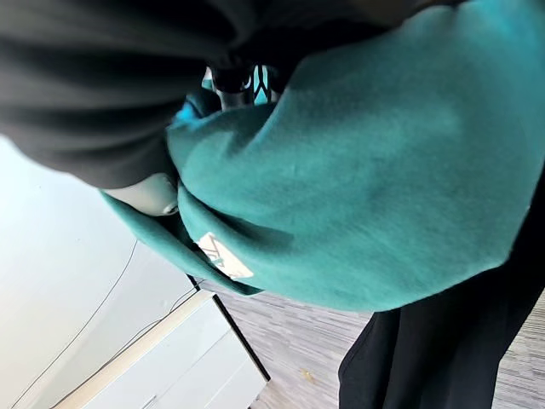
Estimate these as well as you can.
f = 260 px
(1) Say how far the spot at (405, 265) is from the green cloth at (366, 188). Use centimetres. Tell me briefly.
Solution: Roughly 2.2 cm in a straight line.
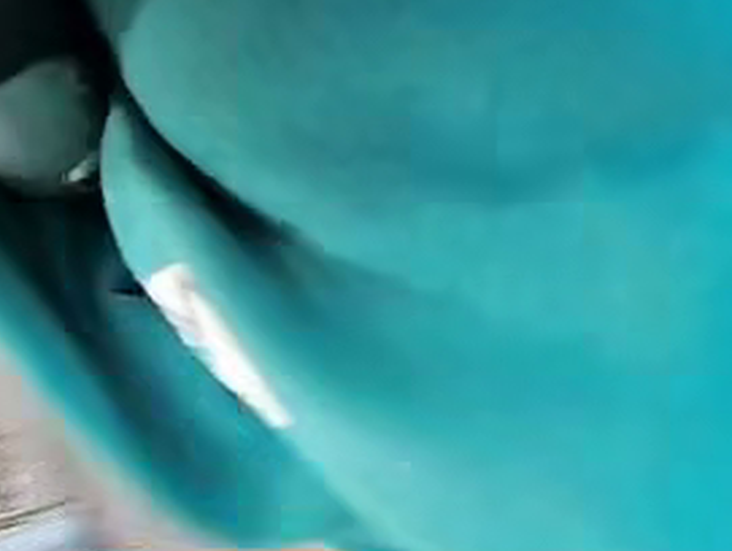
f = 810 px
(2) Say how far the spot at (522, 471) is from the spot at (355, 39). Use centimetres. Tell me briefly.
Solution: Roughly 4.8 cm in a straight line.
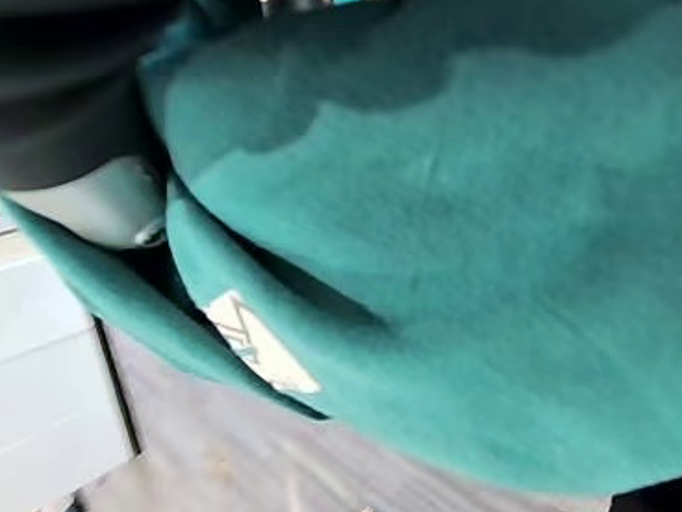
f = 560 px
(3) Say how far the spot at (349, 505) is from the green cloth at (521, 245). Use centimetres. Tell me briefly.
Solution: Roughly 156.1 cm in a straight line.
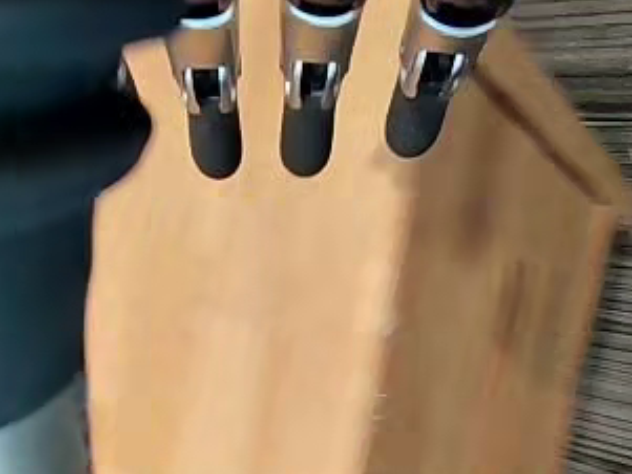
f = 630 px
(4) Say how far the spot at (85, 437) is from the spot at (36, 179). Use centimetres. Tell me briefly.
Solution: Roughly 5.6 cm in a straight line.
